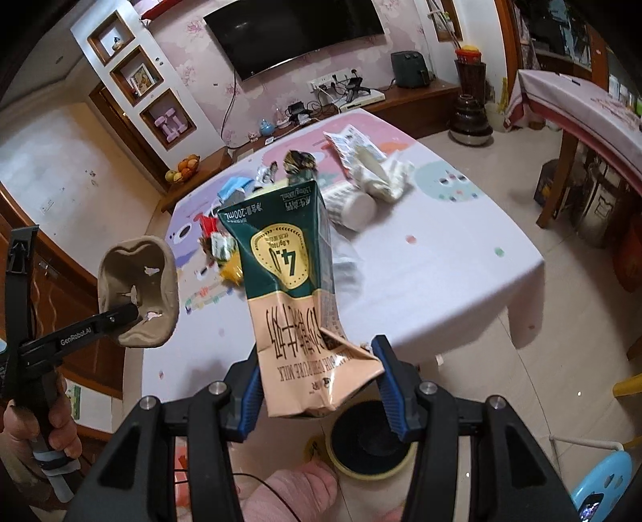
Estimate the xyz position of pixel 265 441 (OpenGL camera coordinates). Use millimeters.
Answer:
(-232, -674, -820)

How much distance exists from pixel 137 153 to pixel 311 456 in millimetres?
3607

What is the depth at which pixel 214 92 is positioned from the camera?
4.001 ft

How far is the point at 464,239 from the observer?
0.271m

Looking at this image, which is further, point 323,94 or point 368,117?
point 323,94

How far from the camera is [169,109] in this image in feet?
3.743

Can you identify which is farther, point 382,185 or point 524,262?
point 382,185

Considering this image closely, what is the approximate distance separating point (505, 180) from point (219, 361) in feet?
5.210

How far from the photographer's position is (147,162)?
239.4 cm

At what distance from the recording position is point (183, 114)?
1211 mm

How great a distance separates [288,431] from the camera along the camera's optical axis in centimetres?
81.9

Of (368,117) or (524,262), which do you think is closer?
(524,262)

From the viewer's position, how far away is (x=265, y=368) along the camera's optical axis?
8.8 cm

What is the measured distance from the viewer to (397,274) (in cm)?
28.2

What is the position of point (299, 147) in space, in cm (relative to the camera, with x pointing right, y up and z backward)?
(-5.8, 32.7, -56.2)

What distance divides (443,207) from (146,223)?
3.047 meters

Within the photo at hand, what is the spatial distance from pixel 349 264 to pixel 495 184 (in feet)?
4.406

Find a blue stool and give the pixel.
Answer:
[602, 482]
